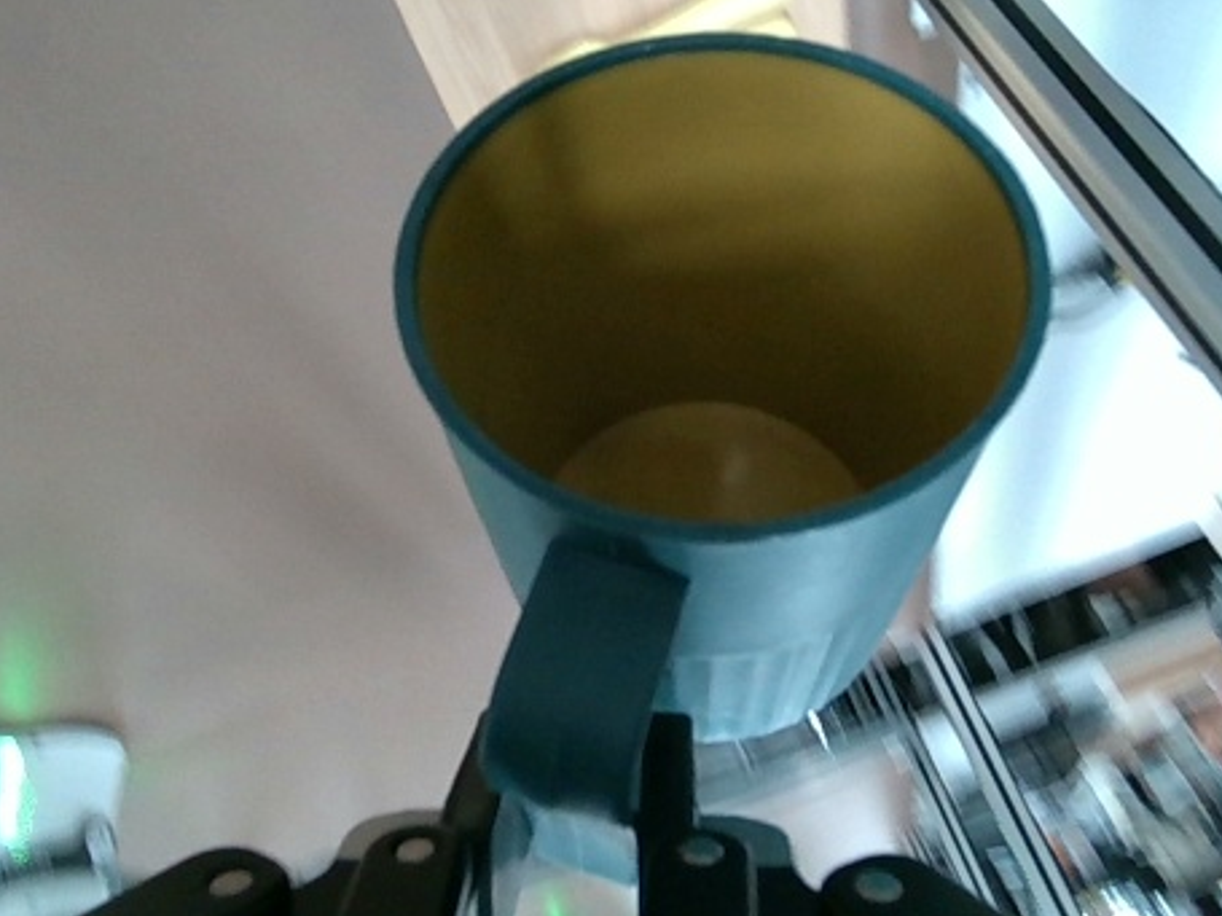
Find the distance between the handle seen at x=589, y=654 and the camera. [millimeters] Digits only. 121
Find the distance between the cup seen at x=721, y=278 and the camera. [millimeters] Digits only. 194
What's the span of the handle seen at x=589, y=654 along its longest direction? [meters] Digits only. 0.030
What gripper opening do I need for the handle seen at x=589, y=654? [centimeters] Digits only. 1.8
